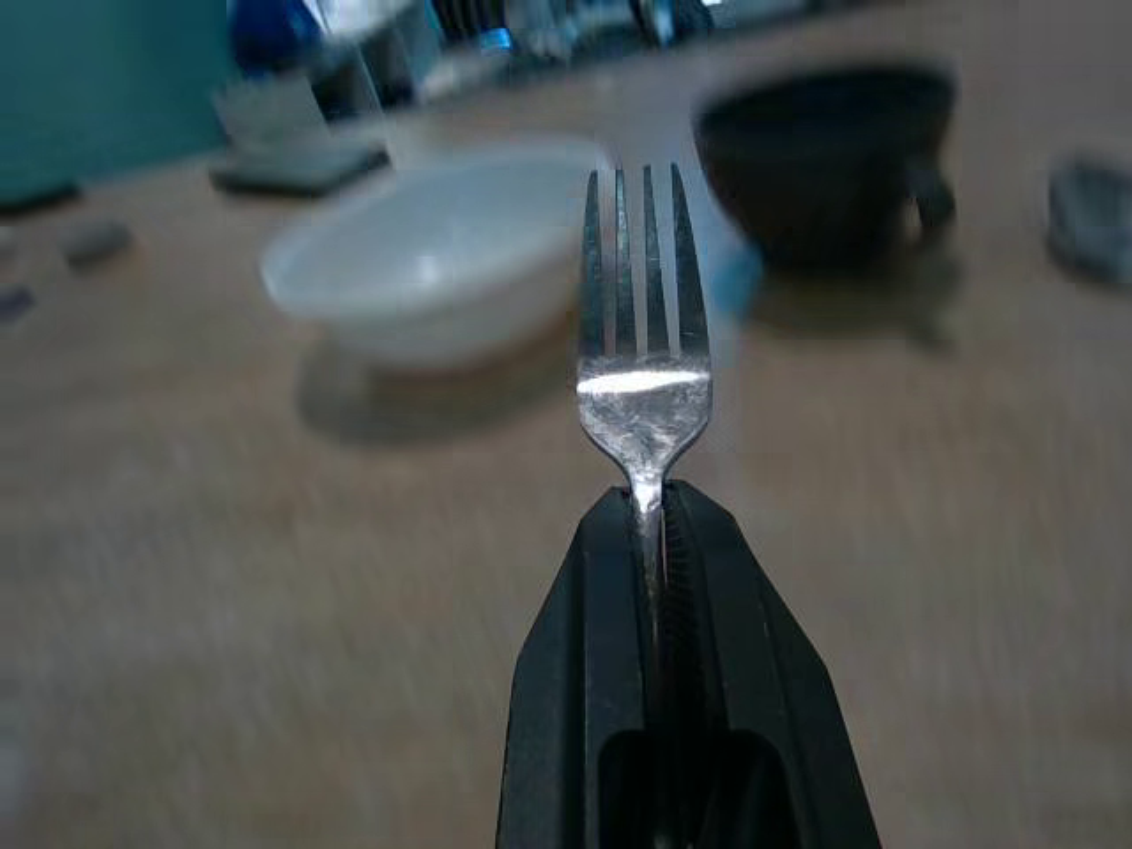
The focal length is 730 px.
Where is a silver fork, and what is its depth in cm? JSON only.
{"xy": [642, 393], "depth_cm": 12.9}
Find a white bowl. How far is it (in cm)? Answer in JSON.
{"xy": [398, 269], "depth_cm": 32.0}
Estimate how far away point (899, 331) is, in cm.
22.1
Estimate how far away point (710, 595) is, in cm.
7.8
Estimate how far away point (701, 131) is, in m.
0.264
